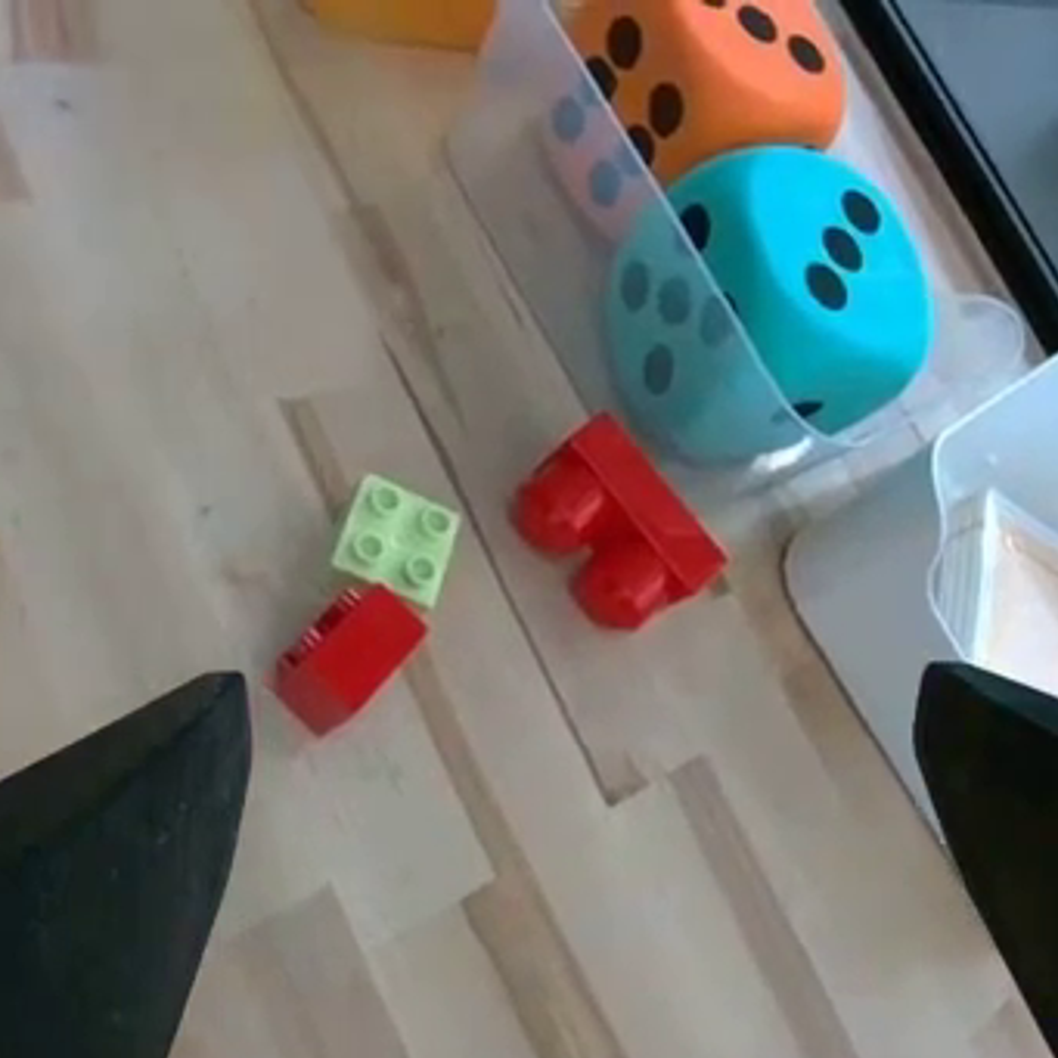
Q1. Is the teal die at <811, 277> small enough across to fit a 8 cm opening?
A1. no

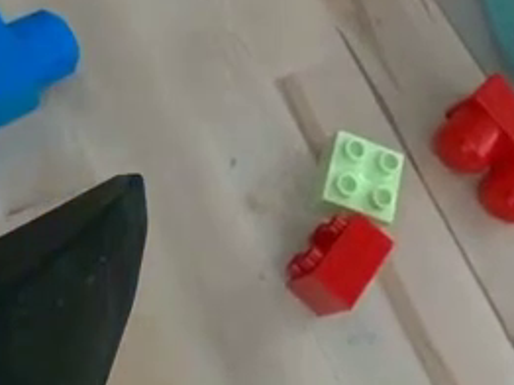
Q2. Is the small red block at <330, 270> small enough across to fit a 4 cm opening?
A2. yes

